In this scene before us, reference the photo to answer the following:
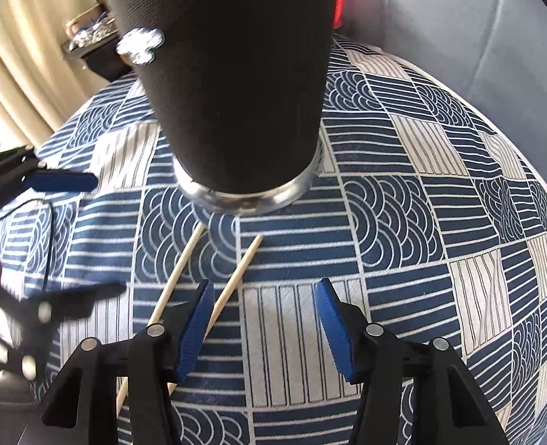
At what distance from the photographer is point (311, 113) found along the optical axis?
0.114 m

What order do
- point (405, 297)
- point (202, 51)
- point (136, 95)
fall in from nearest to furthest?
point (202, 51) → point (405, 297) → point (136, 95)

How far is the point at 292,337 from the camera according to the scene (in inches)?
4.80

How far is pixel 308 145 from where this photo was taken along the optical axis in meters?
0.137

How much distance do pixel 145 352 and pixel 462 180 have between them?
258 mm

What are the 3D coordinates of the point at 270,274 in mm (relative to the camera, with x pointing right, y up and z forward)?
(-2, -30, 138)

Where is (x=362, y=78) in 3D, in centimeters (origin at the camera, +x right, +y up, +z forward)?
(10.5, 16.6, 22.7)

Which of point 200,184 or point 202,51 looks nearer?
point 202,51

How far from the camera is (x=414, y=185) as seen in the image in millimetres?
165

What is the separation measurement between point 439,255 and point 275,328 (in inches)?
4.94

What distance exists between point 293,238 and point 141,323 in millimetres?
111

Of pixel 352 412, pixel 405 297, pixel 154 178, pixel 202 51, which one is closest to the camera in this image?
pixel 202 51

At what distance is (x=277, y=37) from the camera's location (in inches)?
2.52

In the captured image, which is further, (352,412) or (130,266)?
(130,266)

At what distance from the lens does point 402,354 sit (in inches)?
2.45

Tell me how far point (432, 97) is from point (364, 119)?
0.455 feet

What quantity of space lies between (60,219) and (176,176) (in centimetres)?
12.5

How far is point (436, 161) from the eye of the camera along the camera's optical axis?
0.584 feet

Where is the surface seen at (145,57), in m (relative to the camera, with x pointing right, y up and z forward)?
(-0.047, 0.062, 0.063)

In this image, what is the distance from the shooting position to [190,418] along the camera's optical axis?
0.099 meters

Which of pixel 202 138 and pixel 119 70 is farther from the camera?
pixel 119 70

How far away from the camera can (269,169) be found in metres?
0.131

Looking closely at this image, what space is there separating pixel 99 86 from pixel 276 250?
0.997 meters
